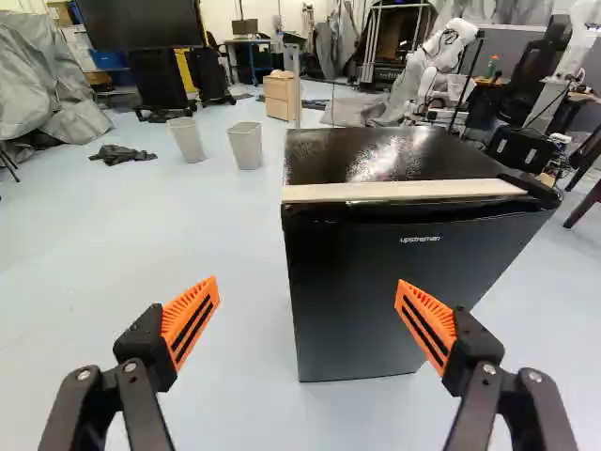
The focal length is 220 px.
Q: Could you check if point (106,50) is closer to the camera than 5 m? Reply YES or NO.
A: YES.
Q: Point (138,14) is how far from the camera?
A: I'd estimate 2.71 m.
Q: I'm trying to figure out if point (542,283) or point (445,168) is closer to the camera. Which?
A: Point (445,168).
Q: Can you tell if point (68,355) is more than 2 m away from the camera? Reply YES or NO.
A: NO.
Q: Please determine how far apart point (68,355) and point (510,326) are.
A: 1.98 m
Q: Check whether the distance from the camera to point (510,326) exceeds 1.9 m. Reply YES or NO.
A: NO.
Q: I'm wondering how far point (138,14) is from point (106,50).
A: It comes to 0.69 m.
